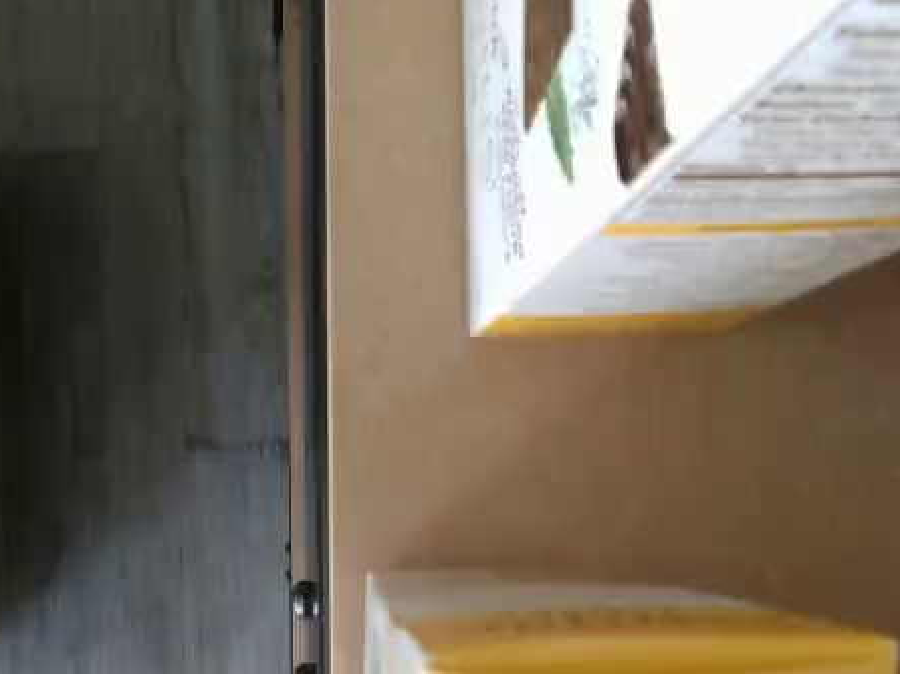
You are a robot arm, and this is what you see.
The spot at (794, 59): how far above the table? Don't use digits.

Six inches.

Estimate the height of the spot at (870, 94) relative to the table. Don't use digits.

Six inches.

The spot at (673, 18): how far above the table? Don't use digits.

Five inches.

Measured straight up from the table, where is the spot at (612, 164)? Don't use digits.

Four inches.

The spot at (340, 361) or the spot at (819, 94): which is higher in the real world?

The spot at (819, 94).

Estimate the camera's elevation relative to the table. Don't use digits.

Ten inches.

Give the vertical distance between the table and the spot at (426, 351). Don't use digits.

Zero inches.

